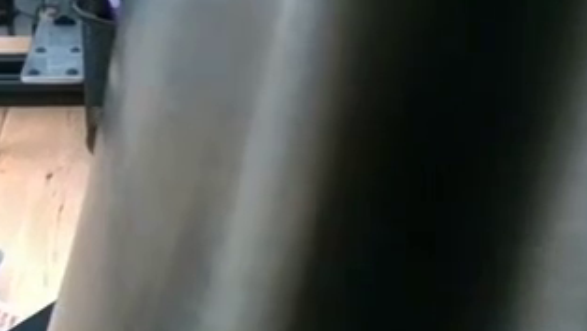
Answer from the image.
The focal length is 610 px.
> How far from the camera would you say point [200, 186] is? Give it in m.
0.053
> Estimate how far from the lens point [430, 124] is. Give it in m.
0.050
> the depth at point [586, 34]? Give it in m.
0.049
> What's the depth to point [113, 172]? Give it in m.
0.059
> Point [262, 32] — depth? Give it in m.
0.050
